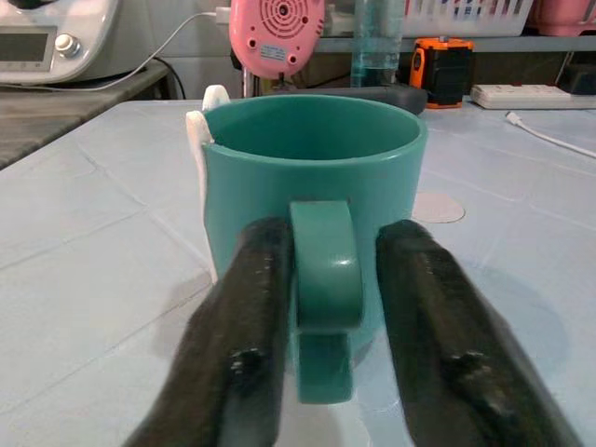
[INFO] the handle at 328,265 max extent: 0.056 meters
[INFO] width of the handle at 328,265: 0.015 meters
